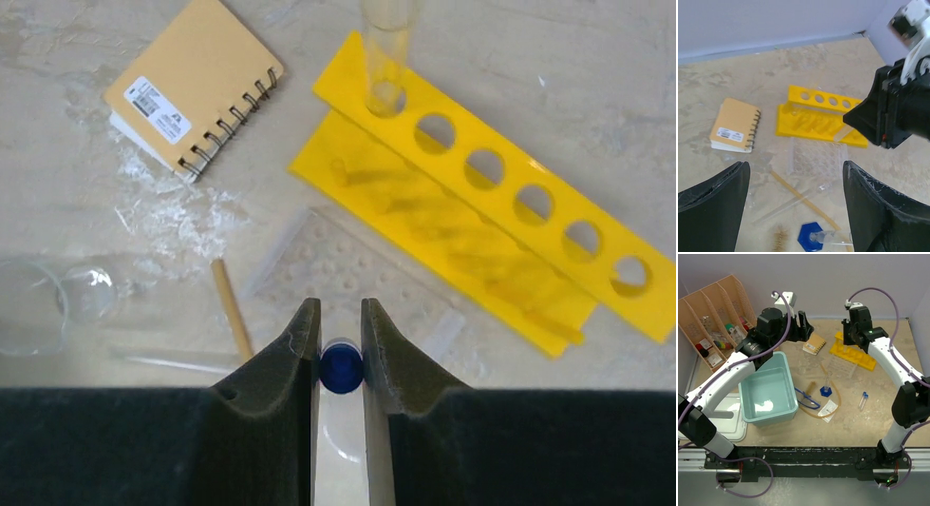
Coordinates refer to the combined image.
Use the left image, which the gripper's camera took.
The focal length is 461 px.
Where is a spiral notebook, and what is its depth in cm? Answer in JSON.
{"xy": [191, 84], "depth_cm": 31.5}
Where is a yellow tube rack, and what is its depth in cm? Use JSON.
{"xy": [503, 221], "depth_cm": 23.9}
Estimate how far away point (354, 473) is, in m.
0.340
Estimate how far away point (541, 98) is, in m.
0.325
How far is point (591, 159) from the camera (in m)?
0.326
